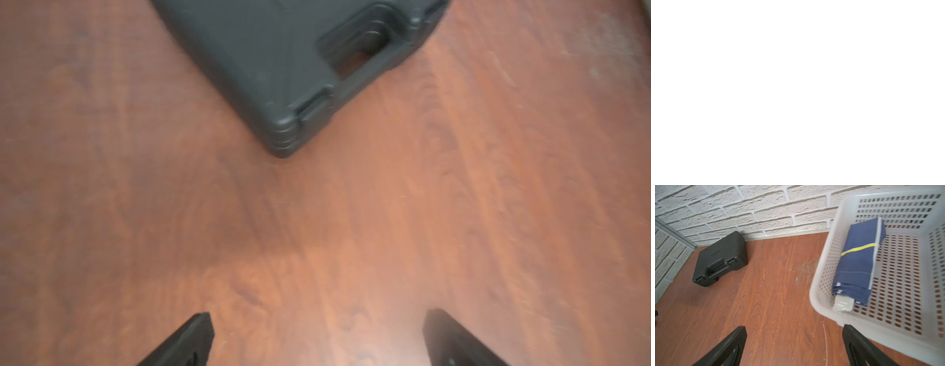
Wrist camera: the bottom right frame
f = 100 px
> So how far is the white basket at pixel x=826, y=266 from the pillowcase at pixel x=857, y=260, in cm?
about 8.7 cm
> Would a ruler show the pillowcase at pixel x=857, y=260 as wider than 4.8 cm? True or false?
true
